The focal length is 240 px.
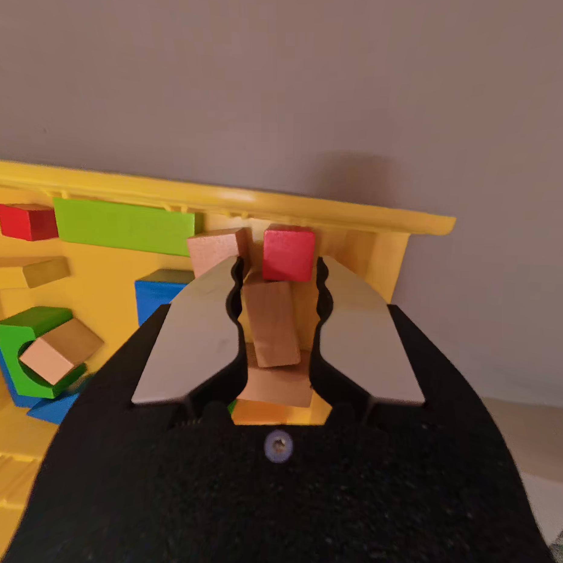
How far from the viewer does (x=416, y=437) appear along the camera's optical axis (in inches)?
2.14

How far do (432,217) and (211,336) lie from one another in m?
0.073

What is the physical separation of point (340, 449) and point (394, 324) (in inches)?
1.86

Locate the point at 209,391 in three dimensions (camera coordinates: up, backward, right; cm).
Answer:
(-2.9, -6.5, -1.9)

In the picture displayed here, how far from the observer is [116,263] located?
179 mm

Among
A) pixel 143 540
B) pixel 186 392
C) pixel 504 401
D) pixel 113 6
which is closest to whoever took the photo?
pixel 143 540

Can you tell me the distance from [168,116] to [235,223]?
7.6 centimetres

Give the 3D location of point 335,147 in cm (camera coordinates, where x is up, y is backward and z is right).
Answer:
(8.4, -15.2, 3.4)

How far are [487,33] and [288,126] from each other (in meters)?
0.116

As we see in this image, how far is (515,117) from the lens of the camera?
0.143m

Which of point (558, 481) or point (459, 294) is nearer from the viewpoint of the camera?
point (459, 294)

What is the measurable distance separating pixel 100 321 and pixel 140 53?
184 millimetres

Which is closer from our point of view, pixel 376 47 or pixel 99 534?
pixel 99 534

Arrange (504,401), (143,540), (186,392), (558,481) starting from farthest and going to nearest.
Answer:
(558,481) → (504,401) → (186,392) → (143,540)

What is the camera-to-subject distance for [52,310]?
0.610 feet

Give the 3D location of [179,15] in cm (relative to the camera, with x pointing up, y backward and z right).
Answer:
(14.8, -13.4, -5.7)

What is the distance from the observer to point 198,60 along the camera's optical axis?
0.460ft

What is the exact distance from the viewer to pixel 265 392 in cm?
17.4

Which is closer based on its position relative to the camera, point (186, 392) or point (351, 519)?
point (351, 519)

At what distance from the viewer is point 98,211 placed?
152 millimetres

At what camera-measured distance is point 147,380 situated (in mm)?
65

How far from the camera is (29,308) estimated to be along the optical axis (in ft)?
0.636

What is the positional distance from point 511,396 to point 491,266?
12.0 centimetres
